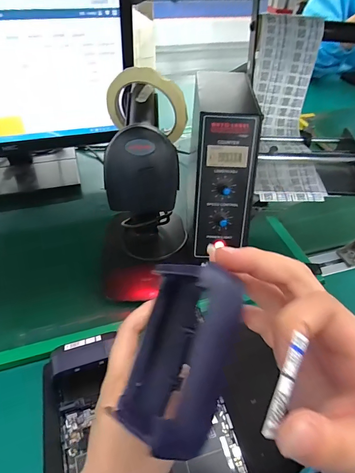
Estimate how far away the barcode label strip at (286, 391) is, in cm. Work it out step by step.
Edge pixels: (302, 334), (268, 439)
Physical size ~ 4.1 cm
Size in pixels = sqrt((302 - 268)**2 + (439 - 334)**2) = 110 px
Focal length ~ 330 px
Distance = focal length * physical size / size in pixels = 330 * 4.1 / 110 = 12.3 cm
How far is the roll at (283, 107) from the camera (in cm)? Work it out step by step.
Edge pixels: (288, 15), (290, 201)
Physical size ~ 25.1 cm
Size in pixels = sqrt((290 - 288)**2 + (201 - 15)**2) = 186 px
Distance = focal length * physical size / size in pixels = 330 * 25.1 / 186 = 44.5 cm
